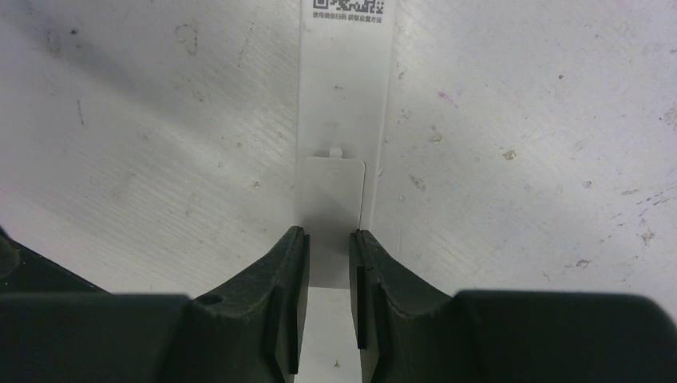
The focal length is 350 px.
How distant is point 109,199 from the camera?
17.5 centimetres

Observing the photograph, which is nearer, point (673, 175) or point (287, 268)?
point (287, 268)

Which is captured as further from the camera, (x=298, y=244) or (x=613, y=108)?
(x=613, y=108)

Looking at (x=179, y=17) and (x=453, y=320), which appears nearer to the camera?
(x=453, y=320)

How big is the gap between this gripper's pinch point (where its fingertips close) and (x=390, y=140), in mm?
52

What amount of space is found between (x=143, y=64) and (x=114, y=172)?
0.056 m

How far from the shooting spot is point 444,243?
0.181 meters

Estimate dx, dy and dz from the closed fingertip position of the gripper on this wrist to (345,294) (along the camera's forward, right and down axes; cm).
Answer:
(4.4, 0.8, 4.0)

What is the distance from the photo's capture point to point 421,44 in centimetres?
14.7

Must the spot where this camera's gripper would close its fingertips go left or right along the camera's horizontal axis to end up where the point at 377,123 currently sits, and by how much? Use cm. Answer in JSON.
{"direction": "right", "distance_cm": 1.9}

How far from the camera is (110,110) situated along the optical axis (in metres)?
0.159

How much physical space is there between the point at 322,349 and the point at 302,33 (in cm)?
17.4

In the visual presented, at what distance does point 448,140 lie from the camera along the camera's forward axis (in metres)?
0.161

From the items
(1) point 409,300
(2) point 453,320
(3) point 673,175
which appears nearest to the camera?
(2) point 453,320

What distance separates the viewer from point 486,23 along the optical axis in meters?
0.143

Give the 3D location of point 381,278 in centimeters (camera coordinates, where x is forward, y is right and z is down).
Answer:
(8.8, 1.1, 2.2)

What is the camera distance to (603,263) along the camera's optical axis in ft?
0.603

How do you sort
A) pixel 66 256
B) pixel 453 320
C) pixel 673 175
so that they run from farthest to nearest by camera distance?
pixel 66 256
pixel 673 175
pixel 453 320

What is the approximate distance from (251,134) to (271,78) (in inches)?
1.07

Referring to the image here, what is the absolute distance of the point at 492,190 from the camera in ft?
0.557

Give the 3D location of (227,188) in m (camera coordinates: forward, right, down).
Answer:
(0.172, -0.053, -0.001)

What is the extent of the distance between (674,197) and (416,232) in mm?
128

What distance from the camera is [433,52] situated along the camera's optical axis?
14.8cm

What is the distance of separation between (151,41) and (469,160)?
0.152 meters

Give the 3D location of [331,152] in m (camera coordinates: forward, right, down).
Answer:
(0.138, -0.002, -0.016)

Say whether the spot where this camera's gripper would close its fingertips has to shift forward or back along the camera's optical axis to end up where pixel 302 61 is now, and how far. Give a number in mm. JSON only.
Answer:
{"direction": "back", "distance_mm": 19}

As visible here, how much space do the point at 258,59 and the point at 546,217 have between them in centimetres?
15.9
